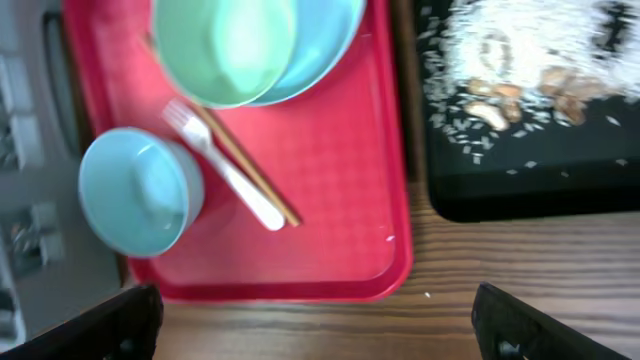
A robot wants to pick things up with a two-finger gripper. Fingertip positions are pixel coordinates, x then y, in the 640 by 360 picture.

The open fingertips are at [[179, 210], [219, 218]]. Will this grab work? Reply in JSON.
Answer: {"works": true}

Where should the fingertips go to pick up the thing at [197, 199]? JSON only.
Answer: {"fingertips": [[117, 122], [138, 162]]}

